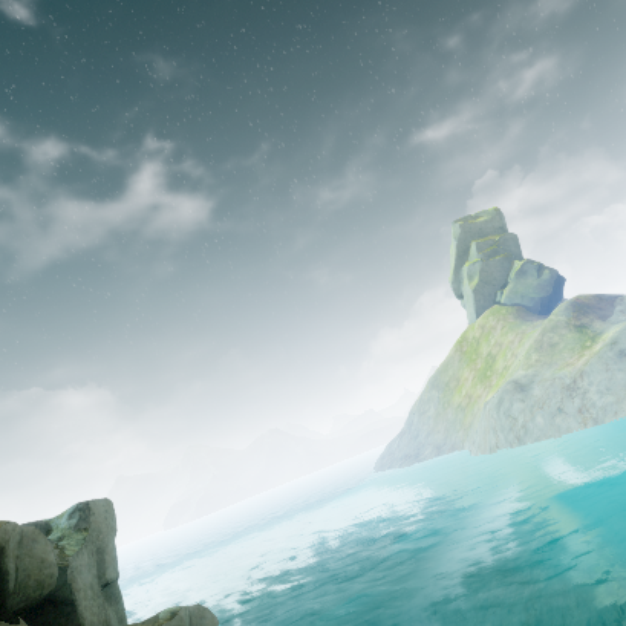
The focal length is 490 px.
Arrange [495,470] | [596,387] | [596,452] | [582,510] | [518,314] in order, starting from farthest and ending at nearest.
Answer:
[518,314]
[495,470]
[596,387]
[596,452]
[582,510]

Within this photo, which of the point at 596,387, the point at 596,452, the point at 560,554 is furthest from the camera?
the point at 596,387

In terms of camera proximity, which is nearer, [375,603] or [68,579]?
[68,579]

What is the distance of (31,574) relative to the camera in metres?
13.2

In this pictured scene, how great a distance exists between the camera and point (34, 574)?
524 inches

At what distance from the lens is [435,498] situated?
4705 centimetres

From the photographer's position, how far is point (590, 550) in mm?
22420

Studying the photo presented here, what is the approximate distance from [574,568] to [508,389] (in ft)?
53.4

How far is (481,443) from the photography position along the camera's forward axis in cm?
3840

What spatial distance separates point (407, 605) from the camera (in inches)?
1153

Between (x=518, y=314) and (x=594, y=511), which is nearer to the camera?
(x=594, y=511)

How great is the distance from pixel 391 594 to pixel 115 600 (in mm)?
18471

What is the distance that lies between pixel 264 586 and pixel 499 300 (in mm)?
40987

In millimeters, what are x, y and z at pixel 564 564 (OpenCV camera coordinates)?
(10410, 10498, 22688)

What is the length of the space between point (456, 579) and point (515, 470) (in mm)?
7946

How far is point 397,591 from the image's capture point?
30652mm

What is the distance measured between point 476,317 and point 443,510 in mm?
25206

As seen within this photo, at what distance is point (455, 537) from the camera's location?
3507cm

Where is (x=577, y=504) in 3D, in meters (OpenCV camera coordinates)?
(12.71, 9.22, 26.10)

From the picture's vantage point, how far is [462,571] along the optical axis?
29.6m

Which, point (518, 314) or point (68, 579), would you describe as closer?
point (68, 579)

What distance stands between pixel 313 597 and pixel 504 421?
25.2 meters

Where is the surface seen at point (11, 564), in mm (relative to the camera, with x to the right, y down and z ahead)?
(-8060, 6633, 12705)
